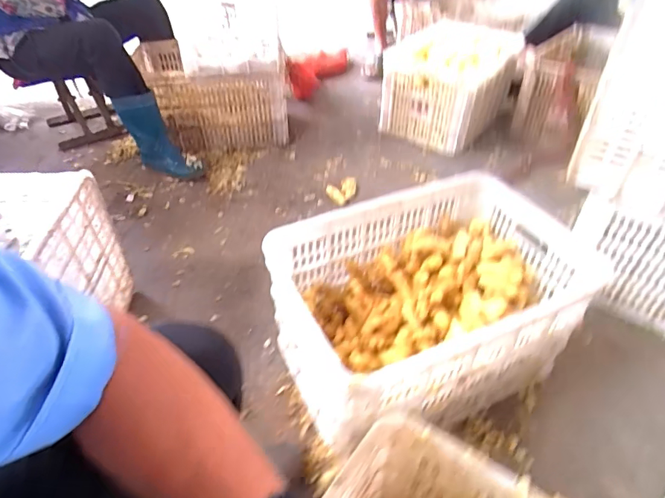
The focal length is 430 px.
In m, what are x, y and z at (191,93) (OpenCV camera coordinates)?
(-0.472, -0.520, 1.447)

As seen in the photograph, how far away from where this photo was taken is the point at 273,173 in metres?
1.583

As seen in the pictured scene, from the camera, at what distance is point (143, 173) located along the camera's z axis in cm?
149.7

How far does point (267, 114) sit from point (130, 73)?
44.4 cm

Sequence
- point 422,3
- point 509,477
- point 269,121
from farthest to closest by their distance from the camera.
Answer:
point 422,3 → point 269,121 → point 509,477

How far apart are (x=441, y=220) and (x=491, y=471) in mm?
574

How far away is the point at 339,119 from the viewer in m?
1.850

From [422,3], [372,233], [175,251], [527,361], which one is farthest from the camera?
[422,3]

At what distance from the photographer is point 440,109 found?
1511mm

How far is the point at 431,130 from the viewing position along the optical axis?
5.182 feet

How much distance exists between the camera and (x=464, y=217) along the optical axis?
952 mm

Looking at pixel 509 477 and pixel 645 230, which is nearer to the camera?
pixel 509 477

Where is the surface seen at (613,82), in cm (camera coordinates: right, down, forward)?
(50.5, -29.9, 77.7)

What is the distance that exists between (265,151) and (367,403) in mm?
1169

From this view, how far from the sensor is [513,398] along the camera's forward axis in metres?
0.853

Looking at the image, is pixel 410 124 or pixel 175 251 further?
pixel 410 124

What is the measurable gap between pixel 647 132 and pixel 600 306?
44.7 cm

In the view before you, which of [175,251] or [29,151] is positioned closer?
[175,251]

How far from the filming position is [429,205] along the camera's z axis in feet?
3.106

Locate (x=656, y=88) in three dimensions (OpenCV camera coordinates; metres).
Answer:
(0.547, -0.271, 0.731)

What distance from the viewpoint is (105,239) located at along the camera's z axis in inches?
37.35

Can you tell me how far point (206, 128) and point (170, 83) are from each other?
19.0cm

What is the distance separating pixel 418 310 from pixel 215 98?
1.055 meters
